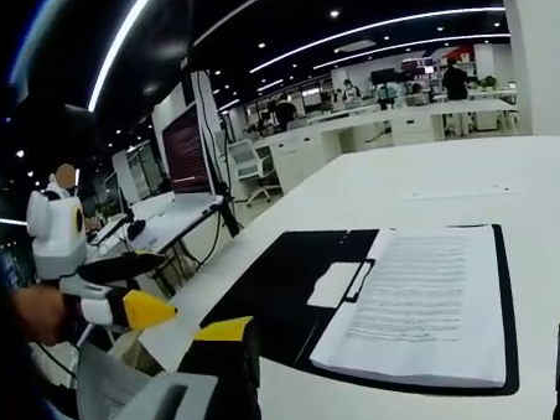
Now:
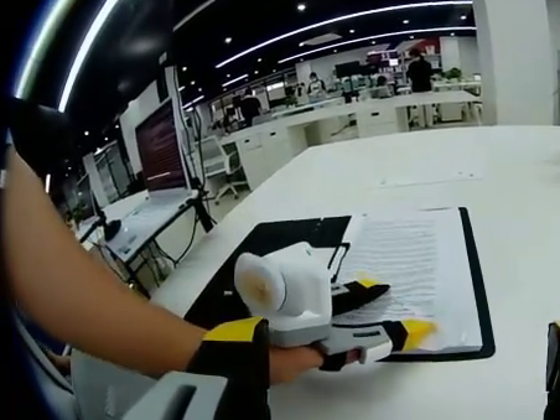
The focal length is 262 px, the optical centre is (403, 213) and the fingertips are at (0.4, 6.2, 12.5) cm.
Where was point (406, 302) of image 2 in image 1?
[429, 327]
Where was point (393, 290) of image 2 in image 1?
[416, 313]
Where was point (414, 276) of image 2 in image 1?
[440, 299]
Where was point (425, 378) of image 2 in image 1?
[443, 411]
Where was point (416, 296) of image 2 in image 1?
[440, 321]
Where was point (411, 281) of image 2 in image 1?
[436, 304]
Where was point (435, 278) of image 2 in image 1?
[462, 301]
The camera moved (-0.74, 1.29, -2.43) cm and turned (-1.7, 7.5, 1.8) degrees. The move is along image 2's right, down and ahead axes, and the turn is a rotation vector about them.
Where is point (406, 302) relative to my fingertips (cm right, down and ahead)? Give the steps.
Same point in image 1: (429, 327)
Lens distortion: too large to triangulate
Estimated depth ≈ 31.0 cm
Right of the camera ≈ 0.5 cm
Down from the camera ≈ 11.0 cm
Offset = (right, down, depth) - fingertips = (0.5, 11.0, 31.0) - (0.4, 6.2, 12.5) = (0.1, 4.8, 18.5) cm
Between the fingers? no
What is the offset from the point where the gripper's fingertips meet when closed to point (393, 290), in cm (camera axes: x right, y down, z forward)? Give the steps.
Same point in image 1: (416, 313)
Lens distortion: too large to triangulate
Estimated depth ≈ 33.2 cm
Right of the camera ≈ -1.3 cm
Down from the camera ≈ 10.1 cm
Offset = (right, down, depth) - fingertips = (-1.3, 10.1, 33.2) - (0.4, 6.2, 12.5) = (-1.7, 3.9, 20.7) cm
Between the fingers? no
